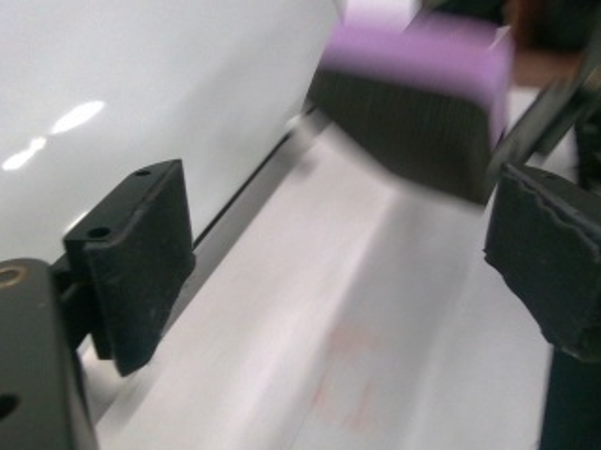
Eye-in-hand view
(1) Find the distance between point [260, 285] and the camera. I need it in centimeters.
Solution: That's 23 cm.
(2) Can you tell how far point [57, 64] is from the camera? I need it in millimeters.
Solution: It's roughly 159 mm from the lens.
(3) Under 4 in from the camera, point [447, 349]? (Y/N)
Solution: N.
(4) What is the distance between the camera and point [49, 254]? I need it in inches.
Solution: It's roughly 6 in from the lens.
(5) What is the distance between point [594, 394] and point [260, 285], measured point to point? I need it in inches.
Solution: Approximately 8 in.
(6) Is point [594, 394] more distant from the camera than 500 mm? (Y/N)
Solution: N.
